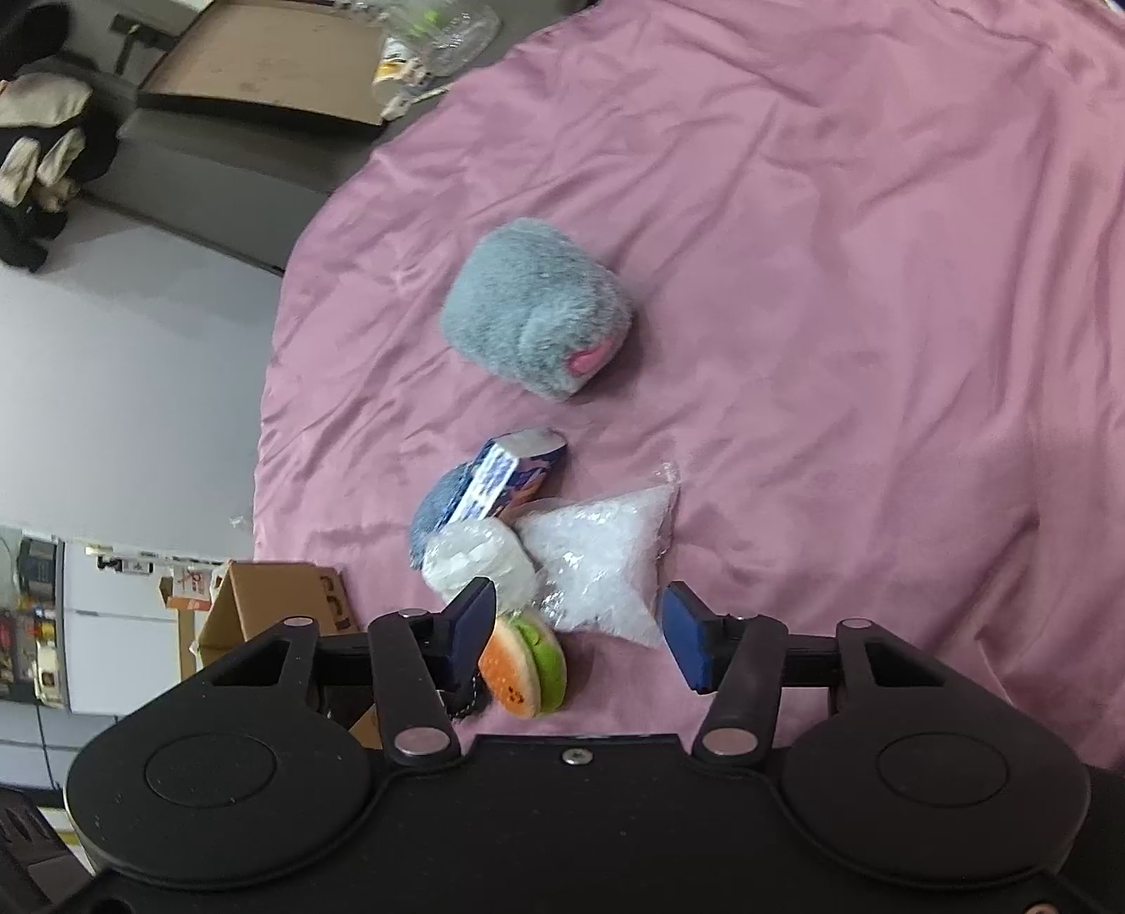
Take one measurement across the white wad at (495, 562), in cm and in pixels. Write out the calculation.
Actual size ≈ 4.7 cm
Edges: (424, 554), (535, 568)
Apparent size = √((535 − 424)² + (568 − 554)²) = 112 px
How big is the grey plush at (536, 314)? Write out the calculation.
Actual size ≈ 6.6 cm
Edges: (497, 377), (579, 246)
Apparent size = √((579 − 497)² + (377 − 246)²) = 155 px
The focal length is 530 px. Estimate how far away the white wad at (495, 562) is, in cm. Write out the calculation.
Distance = focal length × actual size / apparent size = 530 × 4.7 / 112 = 22.2 cm
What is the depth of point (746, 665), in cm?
7.6
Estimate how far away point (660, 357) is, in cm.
23.0
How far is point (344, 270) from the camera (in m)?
0.456
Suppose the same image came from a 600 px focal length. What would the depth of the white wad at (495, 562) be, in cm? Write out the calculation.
Distance = focal length × actual size / apparent size = 600 × 4.7 / 112 = 25.2 cm
